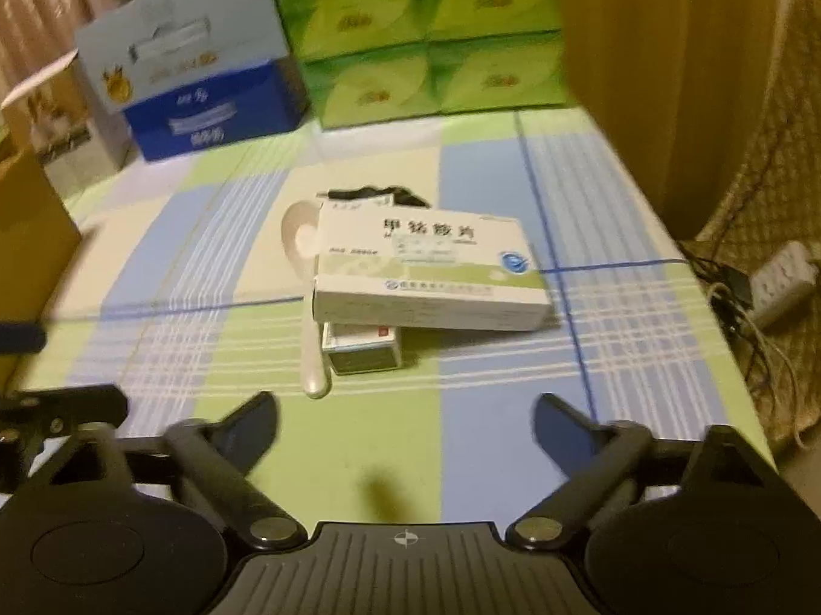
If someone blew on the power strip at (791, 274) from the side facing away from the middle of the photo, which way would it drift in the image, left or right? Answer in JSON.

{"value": "left"}

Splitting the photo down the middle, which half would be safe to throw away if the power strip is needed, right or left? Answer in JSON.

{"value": "left"}

